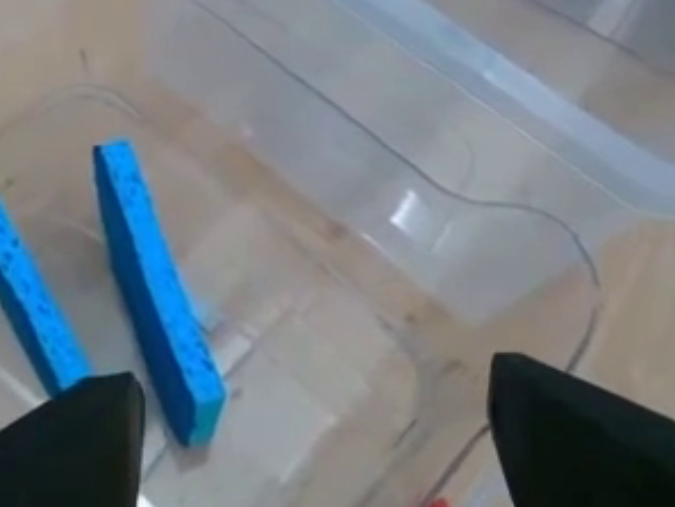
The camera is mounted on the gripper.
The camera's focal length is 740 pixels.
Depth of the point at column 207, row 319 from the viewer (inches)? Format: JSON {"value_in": 12}
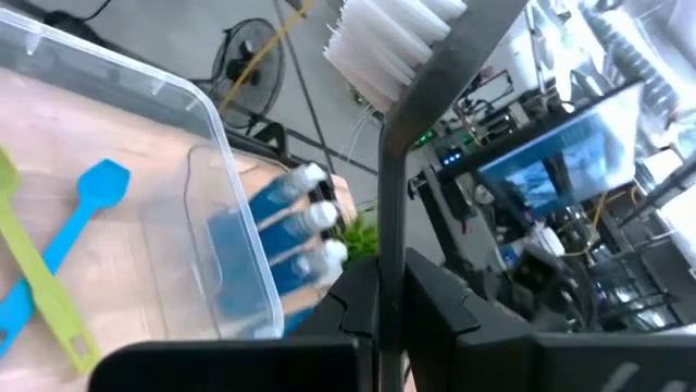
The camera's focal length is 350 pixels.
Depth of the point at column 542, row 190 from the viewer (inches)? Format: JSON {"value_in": 46}
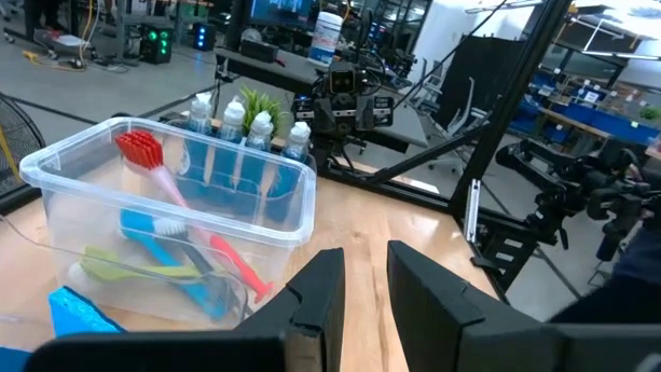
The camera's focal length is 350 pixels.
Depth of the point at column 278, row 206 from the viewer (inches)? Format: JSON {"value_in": 19}
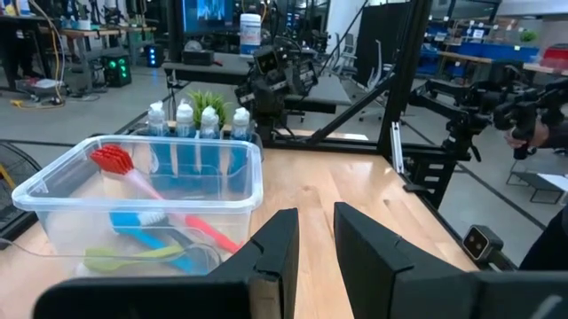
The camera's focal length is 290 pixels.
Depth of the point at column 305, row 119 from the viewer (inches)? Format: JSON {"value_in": 48}
